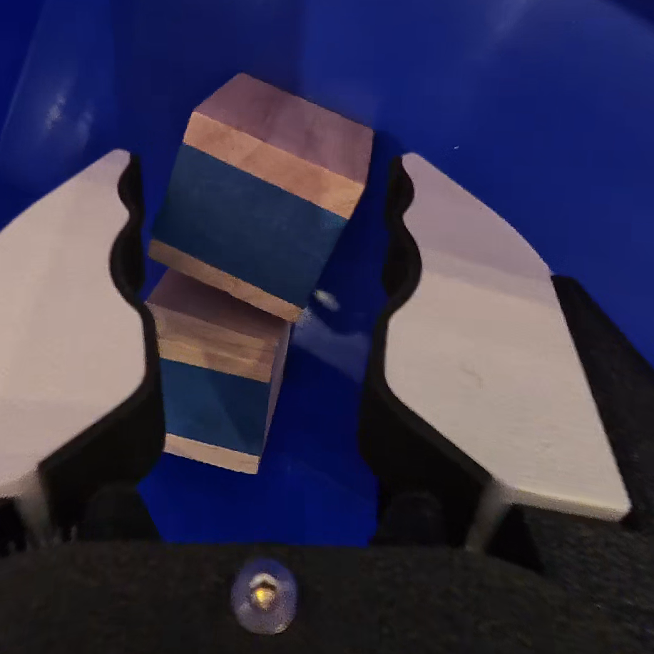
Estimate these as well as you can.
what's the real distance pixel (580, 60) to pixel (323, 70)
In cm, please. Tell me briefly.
Straight-line distance, pixel (580, 60) to pixel (323, 70): 6 cm.

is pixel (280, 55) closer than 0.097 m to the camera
Nope.

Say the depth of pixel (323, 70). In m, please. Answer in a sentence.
The camera is separated from pixel (323, 70) by 0.14 m.

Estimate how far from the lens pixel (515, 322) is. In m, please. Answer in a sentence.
Pixel (515, 322) lies at roughly 0.09 m from the camera.

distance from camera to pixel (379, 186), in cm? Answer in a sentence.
The distance from the camera to pixel (379, 186) is 15 cm.

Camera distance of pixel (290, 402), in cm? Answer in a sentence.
Pixel (290, 402) appears at a camera distance of 20 cm.

